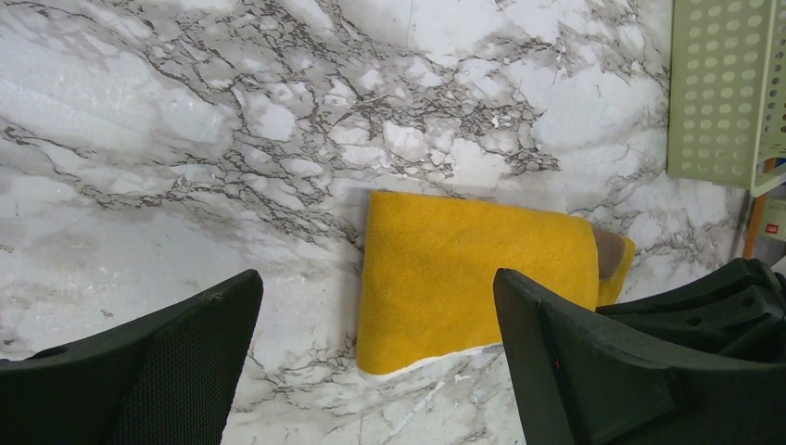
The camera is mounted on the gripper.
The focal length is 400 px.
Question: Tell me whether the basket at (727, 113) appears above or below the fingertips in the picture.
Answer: Above

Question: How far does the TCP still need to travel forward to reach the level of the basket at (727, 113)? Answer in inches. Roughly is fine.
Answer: 10 in

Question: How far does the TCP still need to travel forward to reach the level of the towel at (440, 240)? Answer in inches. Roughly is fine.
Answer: 4 in

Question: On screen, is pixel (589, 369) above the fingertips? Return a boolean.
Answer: False

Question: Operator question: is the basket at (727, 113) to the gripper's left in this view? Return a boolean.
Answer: False

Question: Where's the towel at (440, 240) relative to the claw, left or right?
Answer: Right

